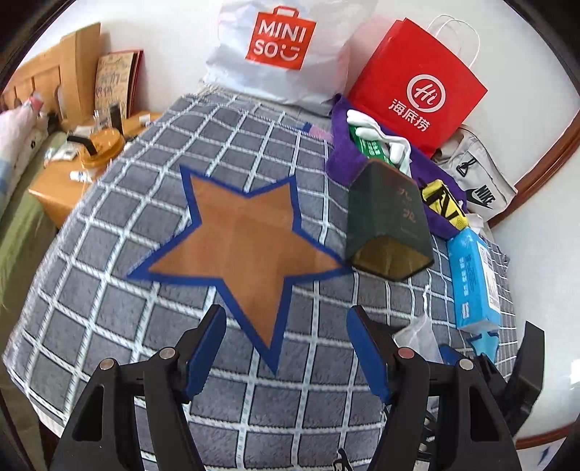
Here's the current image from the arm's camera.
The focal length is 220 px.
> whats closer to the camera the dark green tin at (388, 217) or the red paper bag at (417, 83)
the dark green tin
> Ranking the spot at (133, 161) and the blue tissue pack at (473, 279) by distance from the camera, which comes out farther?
the blue tissue pack at (473, 279)
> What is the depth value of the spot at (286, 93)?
about 0.297 m
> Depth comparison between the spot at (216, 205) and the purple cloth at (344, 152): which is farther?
the purple cloth at (344, 152)
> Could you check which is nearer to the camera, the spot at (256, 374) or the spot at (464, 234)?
the spot at (256, 374)
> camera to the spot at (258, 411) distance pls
about 0.131 m
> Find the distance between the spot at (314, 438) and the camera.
about 0.131 m
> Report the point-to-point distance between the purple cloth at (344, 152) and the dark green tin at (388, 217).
about 0.110 m
